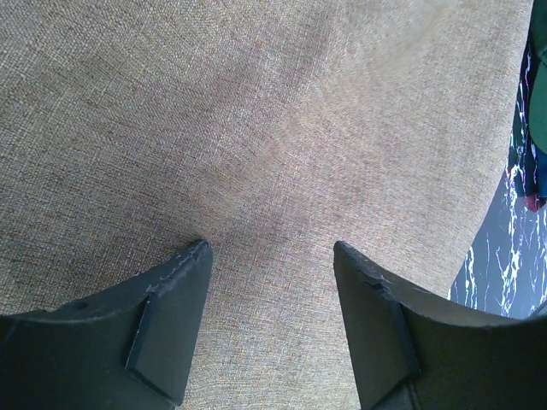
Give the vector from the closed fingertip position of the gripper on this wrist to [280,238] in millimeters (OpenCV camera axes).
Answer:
(5, -3, 26)

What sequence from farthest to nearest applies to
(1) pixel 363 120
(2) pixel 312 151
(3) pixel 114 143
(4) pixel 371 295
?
(1) pixel 363 120 > (2) pixel 312 151 > (3) pixel 114 143 > (4) pixel 371 295

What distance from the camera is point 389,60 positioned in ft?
0.720

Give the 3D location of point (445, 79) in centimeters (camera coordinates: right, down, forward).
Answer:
(13.4, -10.2, 25.9)

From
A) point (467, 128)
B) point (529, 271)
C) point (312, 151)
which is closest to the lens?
point (312, 151)

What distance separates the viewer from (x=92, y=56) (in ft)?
0.394

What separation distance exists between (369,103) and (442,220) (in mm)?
119

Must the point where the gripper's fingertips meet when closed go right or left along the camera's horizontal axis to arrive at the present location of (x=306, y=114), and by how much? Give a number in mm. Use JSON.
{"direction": "right", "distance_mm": 19}

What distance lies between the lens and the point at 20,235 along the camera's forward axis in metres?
0.109

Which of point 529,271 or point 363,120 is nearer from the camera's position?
point 363,120

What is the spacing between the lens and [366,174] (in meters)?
0.212

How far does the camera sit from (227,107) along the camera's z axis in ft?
0.496

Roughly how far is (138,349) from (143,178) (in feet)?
0.244

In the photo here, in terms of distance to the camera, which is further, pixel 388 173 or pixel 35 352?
pixel 388 173

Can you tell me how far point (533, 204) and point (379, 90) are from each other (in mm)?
385

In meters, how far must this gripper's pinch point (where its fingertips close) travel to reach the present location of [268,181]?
0.037

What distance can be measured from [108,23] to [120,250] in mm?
85

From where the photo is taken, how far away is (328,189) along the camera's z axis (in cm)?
19.3

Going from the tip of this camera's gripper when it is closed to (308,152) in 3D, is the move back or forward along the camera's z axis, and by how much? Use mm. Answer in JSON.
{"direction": "forward", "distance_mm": 33}

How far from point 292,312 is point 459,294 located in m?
0.221

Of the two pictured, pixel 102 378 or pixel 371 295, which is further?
pixel 371 295

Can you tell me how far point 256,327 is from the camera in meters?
0.171

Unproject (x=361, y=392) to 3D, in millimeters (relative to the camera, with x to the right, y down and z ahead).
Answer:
(29, 62, 110)

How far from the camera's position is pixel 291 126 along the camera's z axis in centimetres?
17.3

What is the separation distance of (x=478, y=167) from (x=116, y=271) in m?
0.289

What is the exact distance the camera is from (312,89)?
179 mm

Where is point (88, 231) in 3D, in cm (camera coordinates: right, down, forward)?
(-6.8, 0.9, 12.1)
